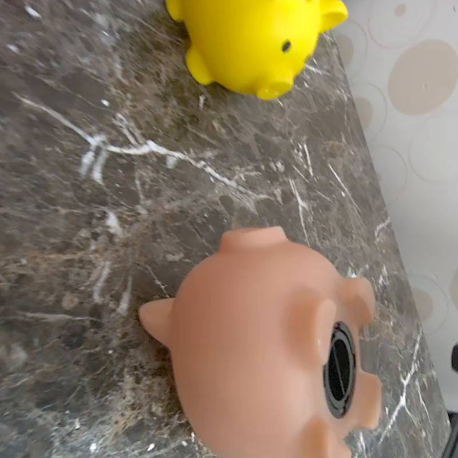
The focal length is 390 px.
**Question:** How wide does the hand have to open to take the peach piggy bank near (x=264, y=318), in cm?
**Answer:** around 11.4 centimeters

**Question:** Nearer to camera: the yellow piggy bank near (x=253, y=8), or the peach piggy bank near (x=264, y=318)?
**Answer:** the peach piggy bank

